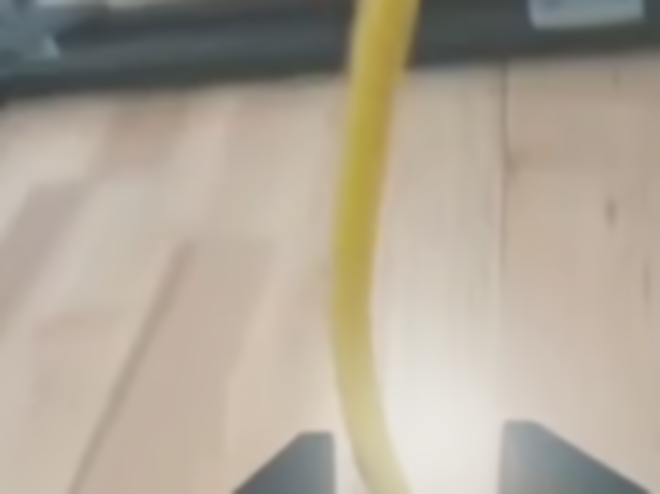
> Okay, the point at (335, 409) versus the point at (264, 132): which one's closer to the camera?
It's the point at (335, 409).
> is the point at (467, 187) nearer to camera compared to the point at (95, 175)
yes
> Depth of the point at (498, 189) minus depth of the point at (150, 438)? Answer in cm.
by 7cm
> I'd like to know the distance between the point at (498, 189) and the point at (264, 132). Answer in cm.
Roughly 12cm in a straight line.
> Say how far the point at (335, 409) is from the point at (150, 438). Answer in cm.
Straight line: 6cm.
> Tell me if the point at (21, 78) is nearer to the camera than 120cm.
yes
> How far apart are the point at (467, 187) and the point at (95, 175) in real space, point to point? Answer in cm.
17cm
